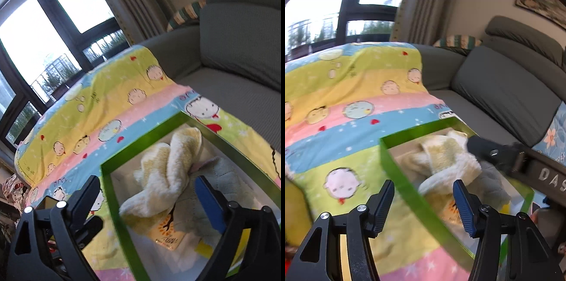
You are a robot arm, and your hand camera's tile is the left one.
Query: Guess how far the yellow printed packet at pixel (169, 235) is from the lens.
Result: 15.0 cm
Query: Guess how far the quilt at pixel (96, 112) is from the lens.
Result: 52.6 cm
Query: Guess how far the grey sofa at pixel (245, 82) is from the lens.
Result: 33.5 cm
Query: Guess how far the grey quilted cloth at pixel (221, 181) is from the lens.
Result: 14.8 cm
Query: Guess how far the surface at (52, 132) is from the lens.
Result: 52.8 cm
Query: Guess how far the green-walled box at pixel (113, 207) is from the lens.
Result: 18.7 cm
